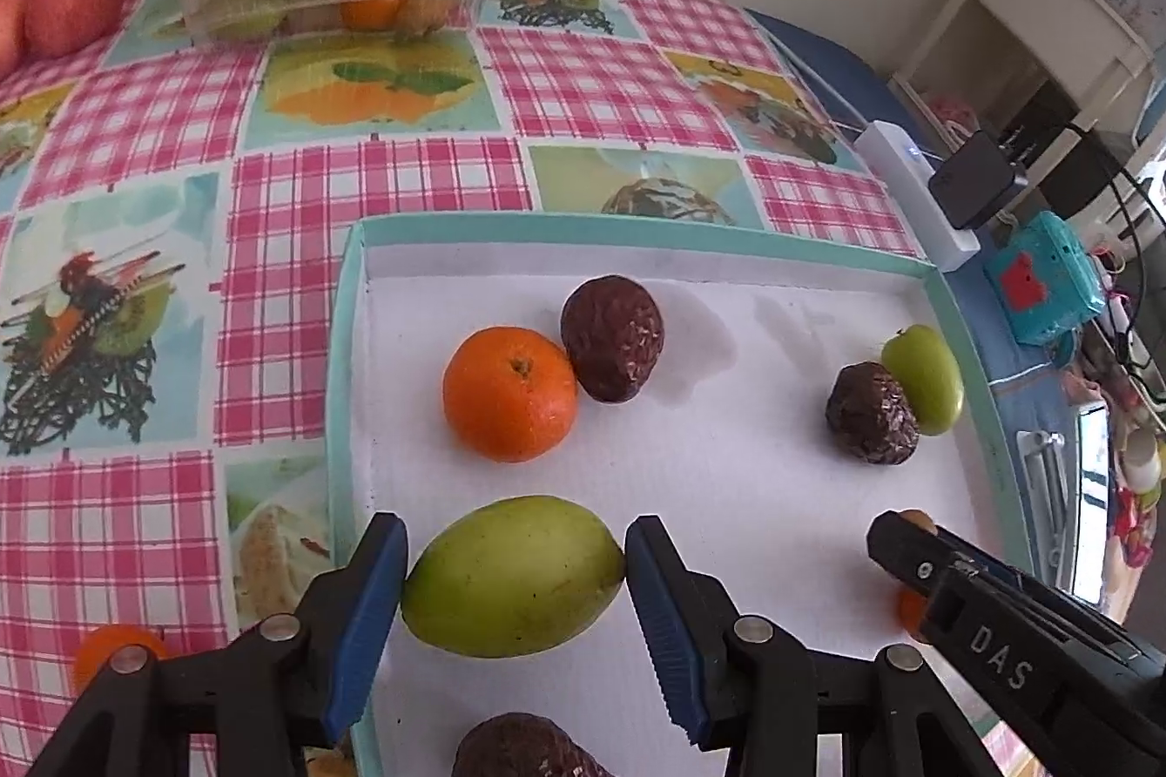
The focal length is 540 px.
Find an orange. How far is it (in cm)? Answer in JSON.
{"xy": [508, 381], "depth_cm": 13.7}
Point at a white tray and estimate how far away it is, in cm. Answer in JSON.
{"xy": [725, 449], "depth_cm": 17.5}
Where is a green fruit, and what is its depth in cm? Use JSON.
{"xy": [517, 575], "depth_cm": 10.2}
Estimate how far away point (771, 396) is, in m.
0.189
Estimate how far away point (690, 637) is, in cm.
7.3
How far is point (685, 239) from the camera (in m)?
0.185
